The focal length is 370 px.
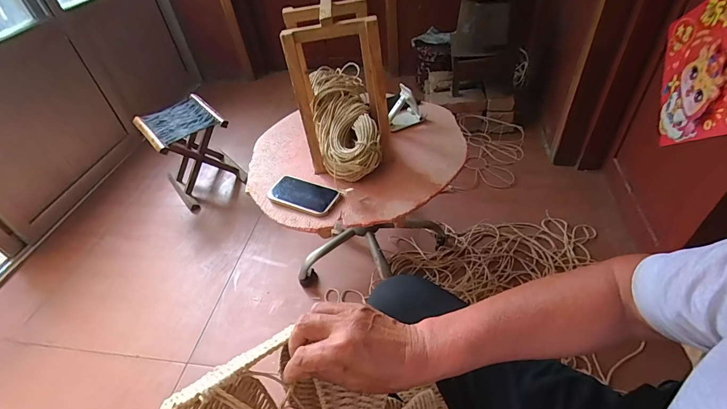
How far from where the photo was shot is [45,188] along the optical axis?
134.5 centimetres

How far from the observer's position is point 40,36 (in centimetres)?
131.0

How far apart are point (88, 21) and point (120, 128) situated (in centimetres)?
42.8

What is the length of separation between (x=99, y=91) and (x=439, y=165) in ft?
5.012

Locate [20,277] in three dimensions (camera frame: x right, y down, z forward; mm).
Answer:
(-1146, 242, 1225)

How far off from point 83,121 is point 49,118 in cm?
13.1

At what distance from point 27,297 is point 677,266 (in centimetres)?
159.9

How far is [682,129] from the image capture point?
0.922 meters

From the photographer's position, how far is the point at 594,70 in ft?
4.232

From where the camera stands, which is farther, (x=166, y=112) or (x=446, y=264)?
(x=166, y=112)

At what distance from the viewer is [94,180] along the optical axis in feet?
5.032

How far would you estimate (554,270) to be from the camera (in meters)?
1.078

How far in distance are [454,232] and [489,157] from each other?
410mm

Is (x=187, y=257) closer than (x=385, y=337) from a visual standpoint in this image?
No

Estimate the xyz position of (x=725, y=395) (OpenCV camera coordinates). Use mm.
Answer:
(267, 142, 271)

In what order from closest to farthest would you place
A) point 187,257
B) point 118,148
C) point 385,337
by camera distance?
point 385,337 < point 187,257 < point 118,148

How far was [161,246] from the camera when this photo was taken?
49.92 inches

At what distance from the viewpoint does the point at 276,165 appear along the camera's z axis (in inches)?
36.65

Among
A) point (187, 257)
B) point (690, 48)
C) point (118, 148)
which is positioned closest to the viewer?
point (690, 48)

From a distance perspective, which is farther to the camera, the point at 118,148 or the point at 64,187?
the point at 118,148

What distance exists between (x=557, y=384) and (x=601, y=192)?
1.055 meters

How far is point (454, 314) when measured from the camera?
0.406 meters

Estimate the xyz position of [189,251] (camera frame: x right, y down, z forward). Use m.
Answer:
(-0.596, 0.161, 1.258)
